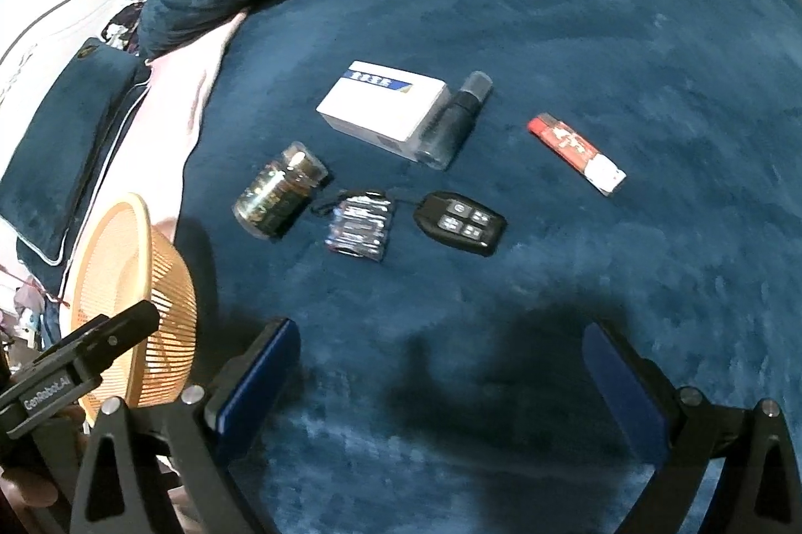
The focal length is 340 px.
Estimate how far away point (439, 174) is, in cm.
26.5
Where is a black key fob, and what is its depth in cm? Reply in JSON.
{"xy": [452, 219], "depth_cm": 23.0}
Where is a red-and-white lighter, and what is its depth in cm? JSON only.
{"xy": [553, 132], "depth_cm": 23.5}
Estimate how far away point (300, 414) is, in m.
0.226
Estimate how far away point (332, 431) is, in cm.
21.4
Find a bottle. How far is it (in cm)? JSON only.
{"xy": [283, 187], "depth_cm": 26.0}
